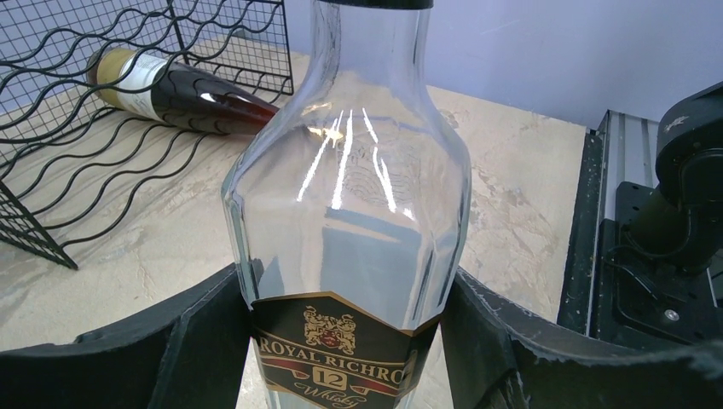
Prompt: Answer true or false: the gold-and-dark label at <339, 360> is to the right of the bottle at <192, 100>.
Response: True

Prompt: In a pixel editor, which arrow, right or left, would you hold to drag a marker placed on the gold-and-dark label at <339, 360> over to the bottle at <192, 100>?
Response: Left

